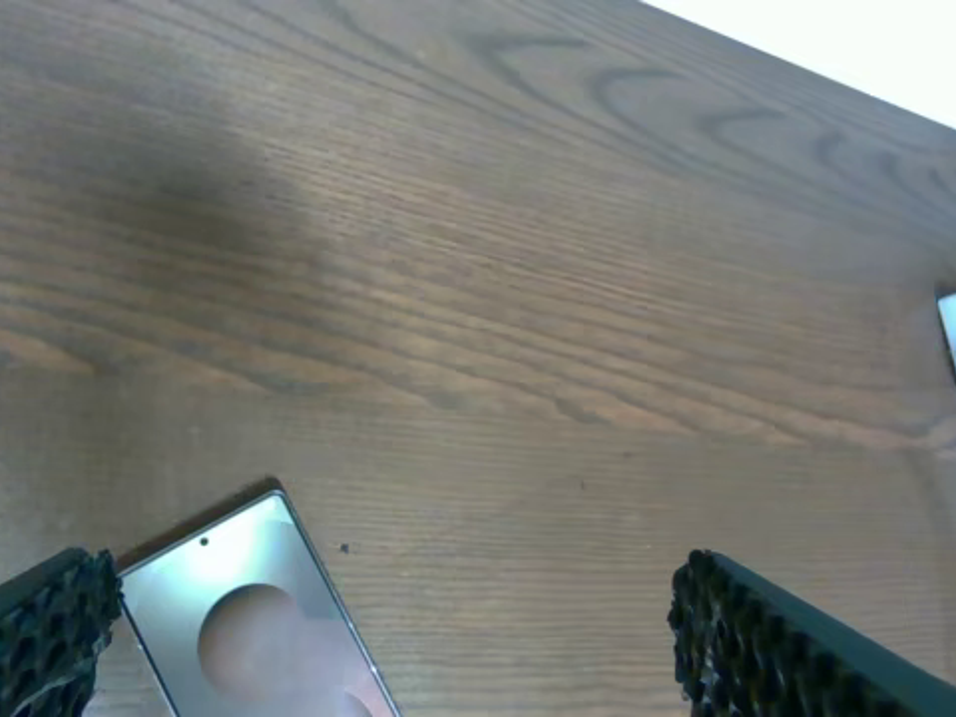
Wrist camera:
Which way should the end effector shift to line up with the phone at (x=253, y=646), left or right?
Left
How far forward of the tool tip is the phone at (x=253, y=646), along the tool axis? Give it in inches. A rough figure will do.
5 inches
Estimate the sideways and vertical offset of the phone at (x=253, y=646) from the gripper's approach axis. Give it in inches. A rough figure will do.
Left: 2 inches and down: 6 inches
